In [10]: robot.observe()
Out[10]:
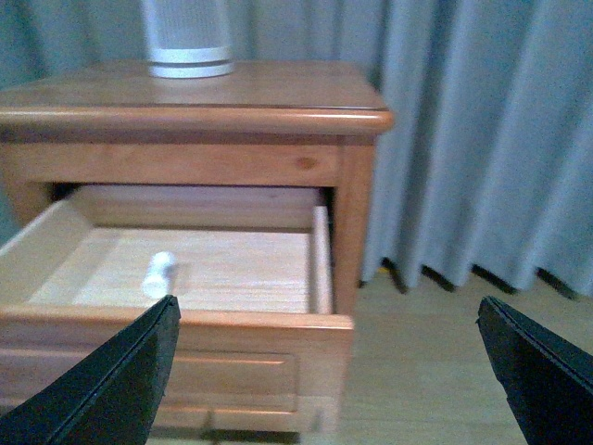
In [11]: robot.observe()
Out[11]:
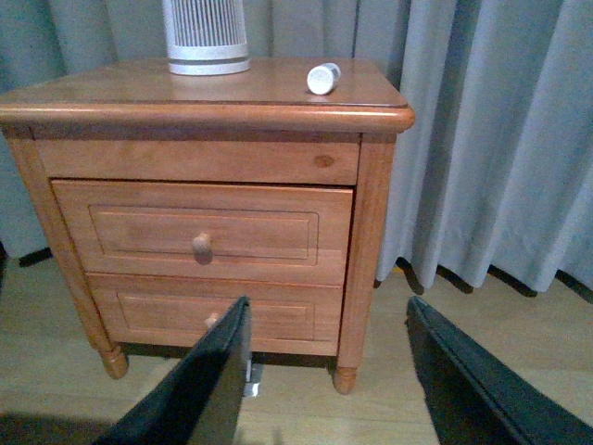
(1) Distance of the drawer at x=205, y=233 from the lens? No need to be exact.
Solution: 19 inches
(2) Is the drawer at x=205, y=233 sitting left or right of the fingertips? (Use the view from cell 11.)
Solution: left
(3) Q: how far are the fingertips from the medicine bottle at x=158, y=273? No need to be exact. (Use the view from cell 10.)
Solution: 15 inches
